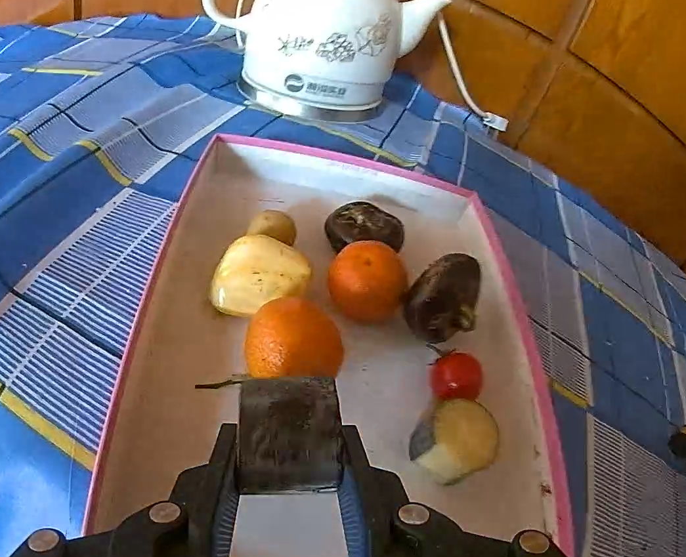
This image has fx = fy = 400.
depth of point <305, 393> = 10.2 cm
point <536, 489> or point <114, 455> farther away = point <536, 489>
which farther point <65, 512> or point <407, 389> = point <407, 389>
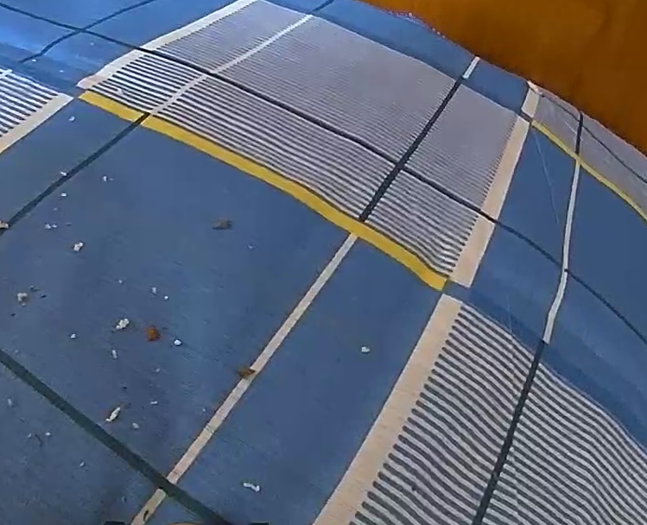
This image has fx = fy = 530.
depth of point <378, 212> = 19.5 cm
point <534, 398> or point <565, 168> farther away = point <565, 168>
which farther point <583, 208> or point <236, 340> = point <583, 208>
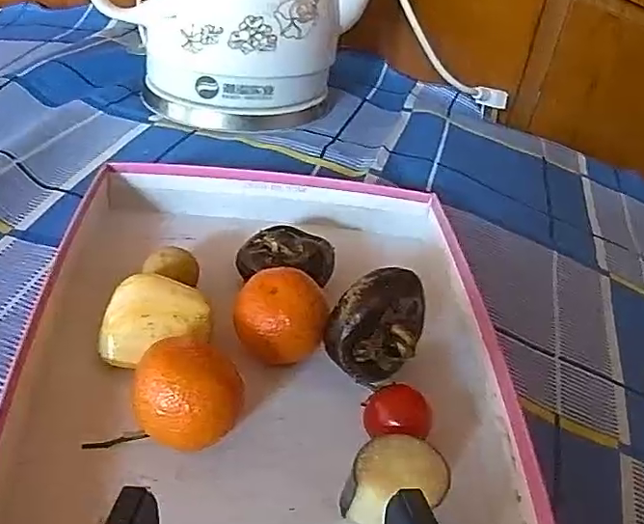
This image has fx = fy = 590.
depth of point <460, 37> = 54.7 cm
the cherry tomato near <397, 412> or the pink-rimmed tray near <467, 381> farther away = the pink-rimmed tray
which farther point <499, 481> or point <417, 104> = point <417, 104>
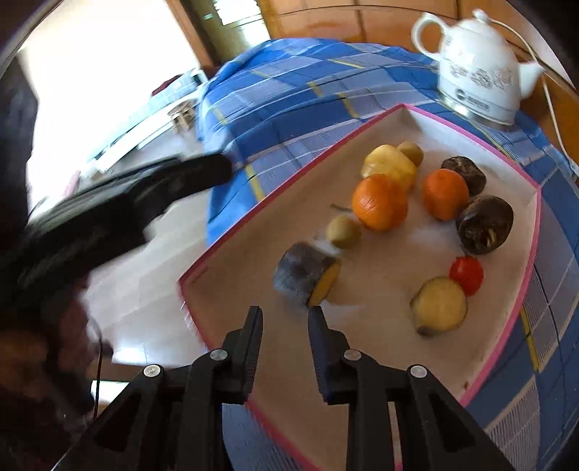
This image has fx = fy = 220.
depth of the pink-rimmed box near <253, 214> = 16.2 cm
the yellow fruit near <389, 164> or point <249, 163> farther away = point <249, 163>
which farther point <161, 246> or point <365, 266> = point <161, 246>
